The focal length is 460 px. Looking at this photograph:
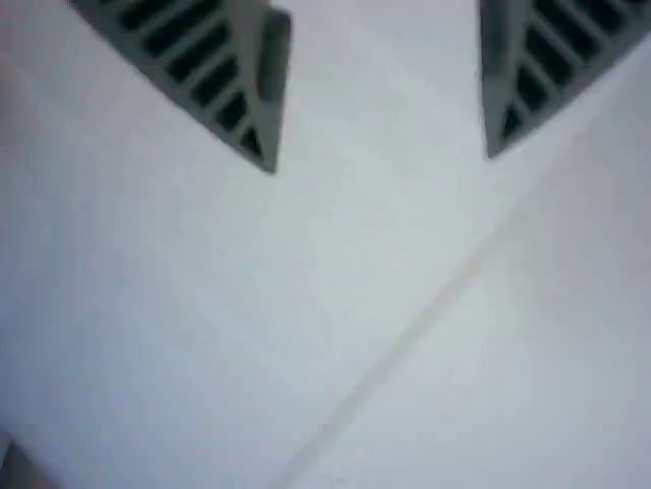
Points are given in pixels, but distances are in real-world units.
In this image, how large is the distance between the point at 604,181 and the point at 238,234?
217mm

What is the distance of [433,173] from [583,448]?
151mm

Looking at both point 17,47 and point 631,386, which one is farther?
point 631,386

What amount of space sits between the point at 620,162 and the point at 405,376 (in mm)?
192

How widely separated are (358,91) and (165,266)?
0.110 metres

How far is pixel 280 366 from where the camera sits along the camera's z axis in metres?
0.164

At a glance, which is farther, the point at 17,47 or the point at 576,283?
the point at 576,283

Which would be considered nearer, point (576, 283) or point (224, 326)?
point (224, 326)

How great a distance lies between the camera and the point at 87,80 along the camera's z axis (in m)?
0.153

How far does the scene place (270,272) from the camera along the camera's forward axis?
0.169m

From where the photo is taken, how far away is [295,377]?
0.166m

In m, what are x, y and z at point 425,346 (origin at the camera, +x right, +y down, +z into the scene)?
(0.046, 0.045, 0.193)

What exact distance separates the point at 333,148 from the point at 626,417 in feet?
0.681

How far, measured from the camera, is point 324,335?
17.4cm

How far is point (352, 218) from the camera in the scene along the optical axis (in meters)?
0.188

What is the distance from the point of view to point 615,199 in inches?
10.37

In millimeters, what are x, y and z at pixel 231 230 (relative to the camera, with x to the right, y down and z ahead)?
(-30, -3, 165)

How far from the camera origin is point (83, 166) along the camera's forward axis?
0.148 meters

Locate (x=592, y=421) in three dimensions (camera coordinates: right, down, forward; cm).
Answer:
(13.7, 9.0, 22.9)

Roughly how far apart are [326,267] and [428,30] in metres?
0.130

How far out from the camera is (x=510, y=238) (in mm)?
225
